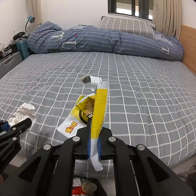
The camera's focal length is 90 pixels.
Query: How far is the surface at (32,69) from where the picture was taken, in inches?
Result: I'd estimate 21.1 in.
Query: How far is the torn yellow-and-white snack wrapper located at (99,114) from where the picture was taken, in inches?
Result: I'd estimate 3.2 in.
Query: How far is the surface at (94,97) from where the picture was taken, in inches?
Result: I'd estimate 5.6 in.
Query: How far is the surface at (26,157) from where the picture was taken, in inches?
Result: I'd estimate 6.7 in.
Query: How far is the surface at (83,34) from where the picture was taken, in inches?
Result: I'd estimate 27.0 in.
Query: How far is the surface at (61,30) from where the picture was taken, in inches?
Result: I'd estimate 35.8 in.
